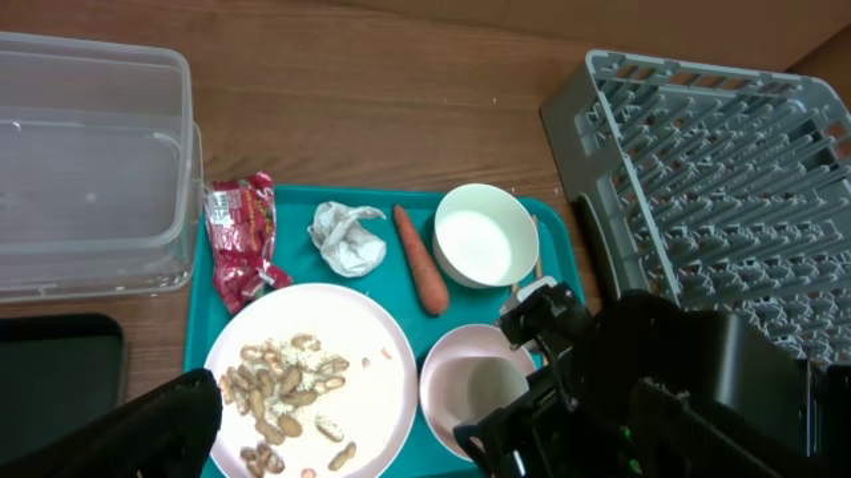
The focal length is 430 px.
From which side should air be blown at the black tray @ (x=63, y=351) to move it toward the photo's middle, right or left? left
If you were moving the black tray @ (x=63, y=351) instead, would you move it right or left, as the camera sees it, to put it dead centre? right
